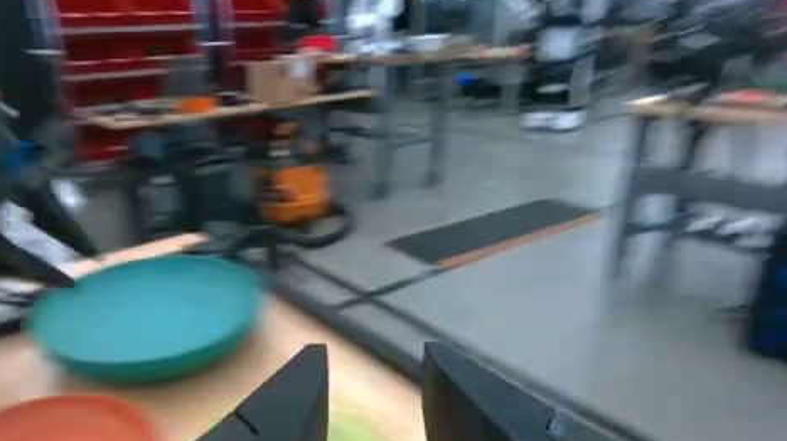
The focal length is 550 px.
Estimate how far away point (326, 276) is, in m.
2.78
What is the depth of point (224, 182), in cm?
318.4
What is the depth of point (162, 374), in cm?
52.9
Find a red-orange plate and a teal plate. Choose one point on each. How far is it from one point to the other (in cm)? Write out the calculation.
Red-orange plate: at (74, 435), depth ≈ 46.1 cm
Teal plate: at (154, 317), depth ≈ 61.9 cm
Gap in the image plane ≈ 8.9 cm
Depth gap = 61.9 - 46.1 = 15.8 cm
Distance = sqrt(gap in the image plane^2 + depth gap^2) = sqrt(8.9^2 + 15.8^2) = 18.1 cm
